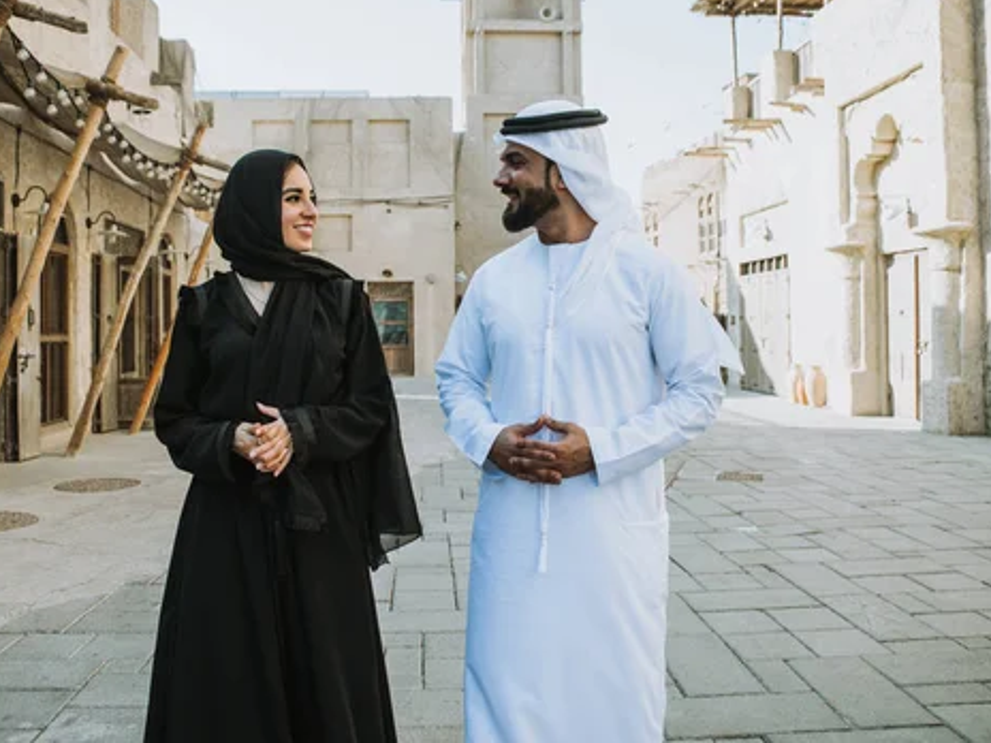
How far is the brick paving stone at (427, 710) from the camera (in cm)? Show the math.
Edges: (394, 709), (461, 707)
Real size ≈ 22.9 cm
Apparent size = √((461 - 394)² + (709 - 707)²) = 67 px
Focal length ≈ 910 px
Distance = focal length × real size / apparent size = 910 × 22.9 / 67 = 311.0 cm
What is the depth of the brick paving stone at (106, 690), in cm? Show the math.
Edges: (76, 694), (148, 697)
Real size ≈ 25.0 cm
Apparent size = √((148 - 76)² + (697 - 694)²) = 72 px
Distance = focal length × real size / apparent size = 910 × 25.0 / 72 = 316.0 cm
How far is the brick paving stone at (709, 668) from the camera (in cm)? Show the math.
Edges: (669, 674), (752, 674)
Real size ≈ 31.3 cm
Apparent size = 752 - 669 = 83 px
Distance = focal length × real size / apparent size = 910 × 31.3 / 83 = 343.2 cm
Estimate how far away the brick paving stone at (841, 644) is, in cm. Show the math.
Edges: (796, 634), (886, 651)
Real size ≈ 37.3 cm
Apparent size = √((886 - 796)² + (651 - 634)²) = 92 px
Distance = focal length × real size / apparent size = 910 × 37.3 / 92 = 368.9 cm
